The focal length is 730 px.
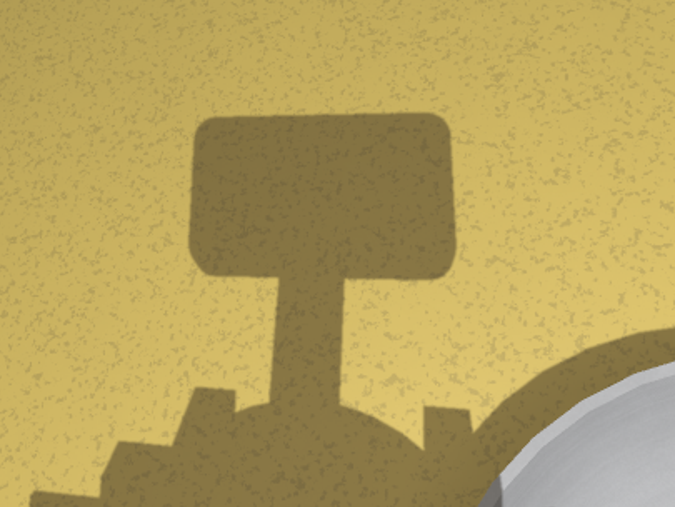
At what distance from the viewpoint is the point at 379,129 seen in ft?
0.880

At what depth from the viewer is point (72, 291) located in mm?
266

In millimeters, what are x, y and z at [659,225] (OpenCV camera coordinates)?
(100, -8, 230)

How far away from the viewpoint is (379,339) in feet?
0.764

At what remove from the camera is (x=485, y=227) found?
242mm

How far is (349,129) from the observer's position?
271 millimetres

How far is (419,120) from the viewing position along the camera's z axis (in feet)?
0.873

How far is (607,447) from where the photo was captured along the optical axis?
0.592 feet

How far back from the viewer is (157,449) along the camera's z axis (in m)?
0.232

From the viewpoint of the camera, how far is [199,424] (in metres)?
0.233
